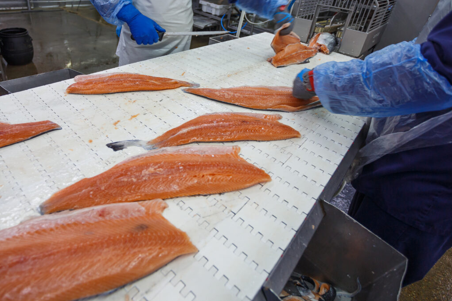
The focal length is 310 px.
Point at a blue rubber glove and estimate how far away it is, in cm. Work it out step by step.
Pixel: (139, 25)
Endpoints: (121, 8), (157, 41)
Size in the image = sqrt((157 - 121)^2 + (41 - 8)^2) = 49 px
Real size: about 22.6 cm
Distance = focal length * real size / size in the image = 310 * 22.6 / 49 = 143.0 cm
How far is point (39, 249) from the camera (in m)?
0.747
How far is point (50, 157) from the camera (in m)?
0.977
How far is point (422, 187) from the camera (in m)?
0.983
